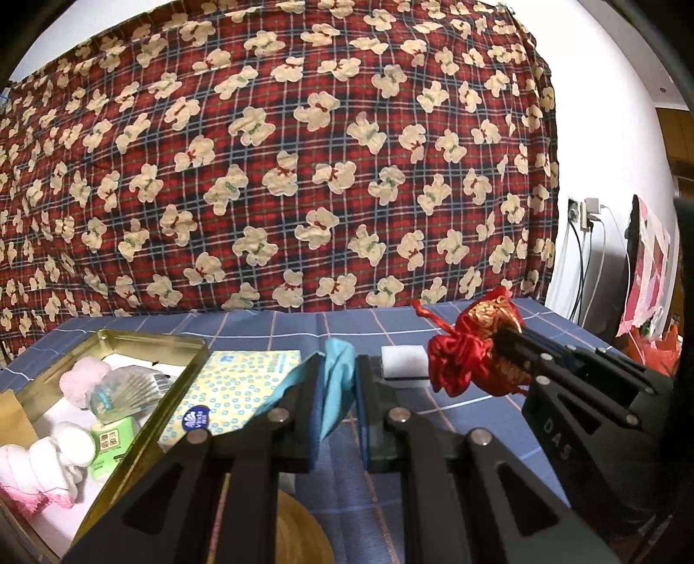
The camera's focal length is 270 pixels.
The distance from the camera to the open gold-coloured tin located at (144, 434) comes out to 128 millimeters.
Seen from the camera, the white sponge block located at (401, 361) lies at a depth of 280 millimeters.
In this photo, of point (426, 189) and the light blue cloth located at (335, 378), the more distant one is point (426, 189).
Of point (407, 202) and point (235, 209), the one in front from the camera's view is point (235, 209).
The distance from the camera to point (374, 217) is 460 millimeters.
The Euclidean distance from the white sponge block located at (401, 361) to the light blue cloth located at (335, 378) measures 195 millimeters.
